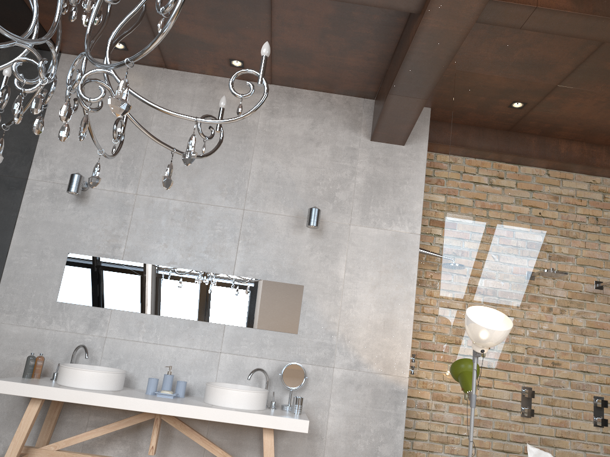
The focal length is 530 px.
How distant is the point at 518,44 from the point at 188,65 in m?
2.55

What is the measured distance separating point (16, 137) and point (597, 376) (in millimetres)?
4439

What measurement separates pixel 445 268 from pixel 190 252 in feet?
6.35

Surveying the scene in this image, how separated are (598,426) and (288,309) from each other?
223 centimetres

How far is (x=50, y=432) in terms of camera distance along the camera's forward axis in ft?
12.3

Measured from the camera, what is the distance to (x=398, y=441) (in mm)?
3920

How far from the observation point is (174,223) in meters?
4.19

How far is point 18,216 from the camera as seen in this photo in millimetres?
4129

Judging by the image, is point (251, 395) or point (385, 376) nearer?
point (251, 395)

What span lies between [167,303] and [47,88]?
6.69 feet

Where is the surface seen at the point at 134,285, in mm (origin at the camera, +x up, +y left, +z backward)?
(-437, 1310, -4056)

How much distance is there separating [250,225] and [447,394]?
1.92m

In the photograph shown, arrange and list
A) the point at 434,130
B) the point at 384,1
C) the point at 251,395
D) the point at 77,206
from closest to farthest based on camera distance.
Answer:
the point at 384,1, the point at 251,395, the point at 77,206, the point at 434,130

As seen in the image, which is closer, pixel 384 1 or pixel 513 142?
pixel 384 1

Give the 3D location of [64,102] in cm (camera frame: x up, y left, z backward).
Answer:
(105, 199, -436)

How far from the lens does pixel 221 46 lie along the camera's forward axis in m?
4.03

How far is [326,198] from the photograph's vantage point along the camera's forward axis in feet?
14.2

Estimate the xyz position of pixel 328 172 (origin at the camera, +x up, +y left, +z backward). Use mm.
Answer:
(465, -194, -4366)

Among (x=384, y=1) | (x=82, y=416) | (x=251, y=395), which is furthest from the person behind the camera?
(x=82, y=416)

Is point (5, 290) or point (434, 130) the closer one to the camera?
point (5, 290)

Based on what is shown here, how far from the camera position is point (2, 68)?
195 centimetres

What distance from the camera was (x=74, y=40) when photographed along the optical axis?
13.9ft

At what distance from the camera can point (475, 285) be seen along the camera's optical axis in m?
3.57
